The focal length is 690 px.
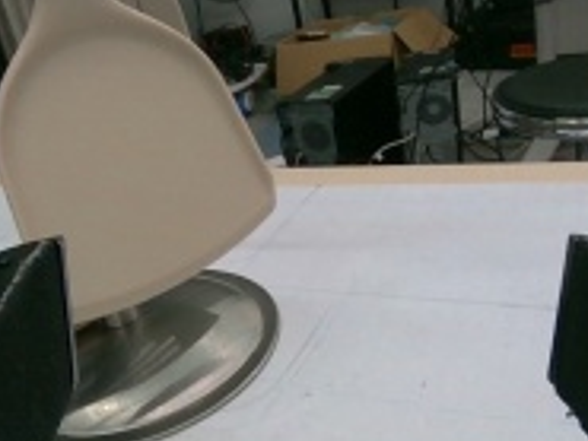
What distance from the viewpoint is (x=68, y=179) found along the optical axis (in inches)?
10.56

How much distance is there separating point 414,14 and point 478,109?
55.0cm

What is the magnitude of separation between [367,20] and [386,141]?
1.28 meters

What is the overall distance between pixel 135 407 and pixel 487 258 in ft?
0.61

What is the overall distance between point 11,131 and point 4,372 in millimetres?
201

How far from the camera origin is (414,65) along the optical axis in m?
1.94

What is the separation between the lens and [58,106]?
26.3 cm

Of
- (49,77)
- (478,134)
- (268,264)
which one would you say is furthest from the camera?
(478,134)

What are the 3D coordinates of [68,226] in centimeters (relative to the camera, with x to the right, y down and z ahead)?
(-9.1, 0.3, 27.0)

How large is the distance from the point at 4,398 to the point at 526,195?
37.0 cm

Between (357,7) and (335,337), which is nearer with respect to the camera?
(335,337)

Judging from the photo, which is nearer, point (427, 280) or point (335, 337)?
point (335, 337)

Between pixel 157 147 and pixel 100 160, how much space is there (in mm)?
24

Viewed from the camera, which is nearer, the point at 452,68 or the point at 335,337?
the point at 335,337

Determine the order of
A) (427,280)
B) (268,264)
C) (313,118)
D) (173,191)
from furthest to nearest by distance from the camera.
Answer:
(313,118)
(268,264)
(427,280)
(173,191)

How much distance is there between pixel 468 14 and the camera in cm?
305.5

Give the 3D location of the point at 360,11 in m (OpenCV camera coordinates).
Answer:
(0.315, -1.018, 3.442)

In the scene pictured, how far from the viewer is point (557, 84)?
49.18 inches

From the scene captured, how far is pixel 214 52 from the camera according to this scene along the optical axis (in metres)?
3.50

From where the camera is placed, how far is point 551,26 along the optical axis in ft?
6.08

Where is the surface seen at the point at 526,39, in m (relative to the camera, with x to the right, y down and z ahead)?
(0.939, -0.738, 2.931)

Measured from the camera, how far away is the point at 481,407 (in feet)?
0.85

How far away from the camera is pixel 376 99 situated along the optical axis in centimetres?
191.8
